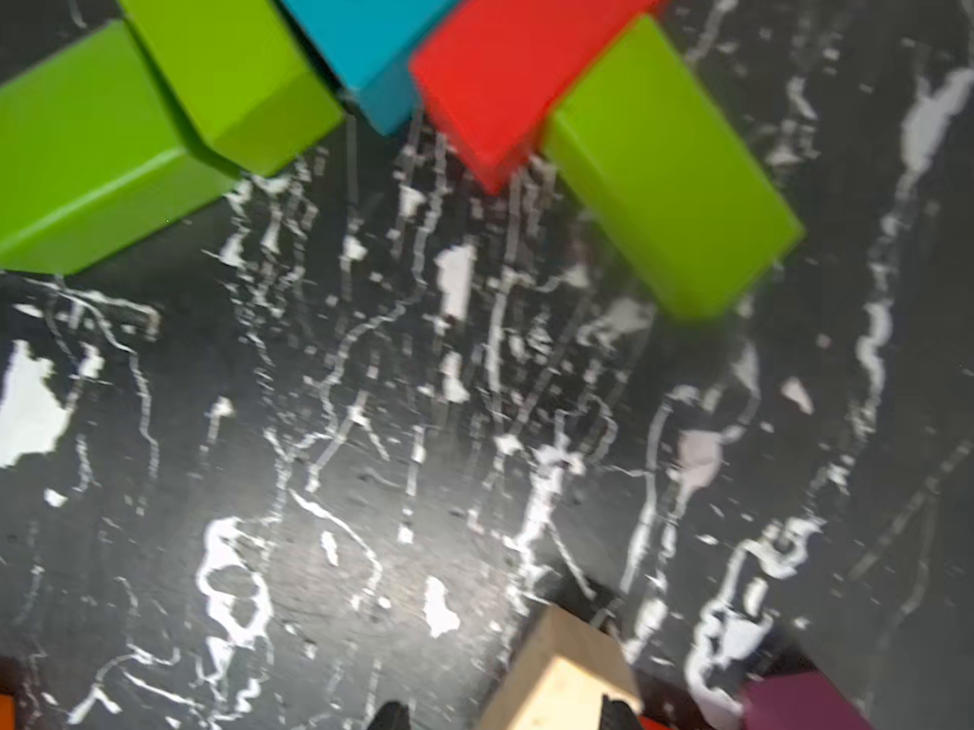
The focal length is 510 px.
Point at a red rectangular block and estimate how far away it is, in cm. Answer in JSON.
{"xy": [507, 55], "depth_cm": 11.8}
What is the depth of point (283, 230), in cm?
15.3
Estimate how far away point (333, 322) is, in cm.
15.8
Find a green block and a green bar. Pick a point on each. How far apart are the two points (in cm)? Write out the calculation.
Green block: pixel (644, 147), depth ≈ 12.0 cm
Green bar: pixel (207, 23), depth ≈ 11.6 cm
Difference across the image ≈ 10.3 cm
Depth difference = 12.0 − 11.6 = 0.4 cm
Straight-line distance = √(difference across the image² + depth difference²) = √(10.3² + 0.4²) = 10.3 cm
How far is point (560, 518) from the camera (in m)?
0.17
